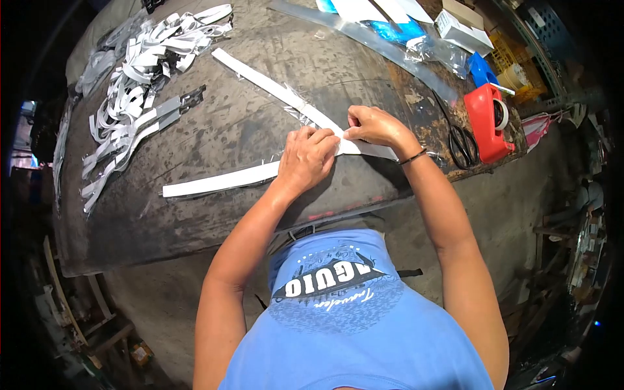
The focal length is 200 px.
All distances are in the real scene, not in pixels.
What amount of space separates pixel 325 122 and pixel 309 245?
0.863ft

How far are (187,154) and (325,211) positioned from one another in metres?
0.344

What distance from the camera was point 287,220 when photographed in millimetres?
394

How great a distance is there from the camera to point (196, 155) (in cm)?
39.3

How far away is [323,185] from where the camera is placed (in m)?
0.398

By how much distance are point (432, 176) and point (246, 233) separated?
0.312 metres

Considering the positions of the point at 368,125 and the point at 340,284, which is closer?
the point at 340,284

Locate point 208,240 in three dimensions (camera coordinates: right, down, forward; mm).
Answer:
(-225, 90, 378)

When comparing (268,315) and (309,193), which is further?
(309,193)

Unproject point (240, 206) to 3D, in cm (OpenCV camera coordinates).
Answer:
(-15.3, 1.6, 39.2)

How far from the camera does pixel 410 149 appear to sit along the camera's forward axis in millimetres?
287

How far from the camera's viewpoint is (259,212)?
1.086 feet

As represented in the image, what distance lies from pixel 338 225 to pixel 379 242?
0.107 meters

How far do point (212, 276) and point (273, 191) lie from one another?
181 millimetres

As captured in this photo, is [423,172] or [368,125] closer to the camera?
[423,172]

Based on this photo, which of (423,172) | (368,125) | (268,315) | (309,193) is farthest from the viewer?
(309,193)

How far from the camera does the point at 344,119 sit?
40.8 centimetres

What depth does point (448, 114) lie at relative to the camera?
395 mm

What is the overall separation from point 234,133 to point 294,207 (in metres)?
0.211

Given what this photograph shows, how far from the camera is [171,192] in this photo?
1.241 feet

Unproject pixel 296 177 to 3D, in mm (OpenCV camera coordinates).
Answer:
(-31, -36, 345)

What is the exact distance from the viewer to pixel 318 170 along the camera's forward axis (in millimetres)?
351

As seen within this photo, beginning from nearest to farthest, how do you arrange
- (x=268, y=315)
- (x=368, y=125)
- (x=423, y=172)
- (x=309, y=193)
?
(x=268, y=315)
(x=423, y=172)
(x=368, y=125)
(x=309, y=193)
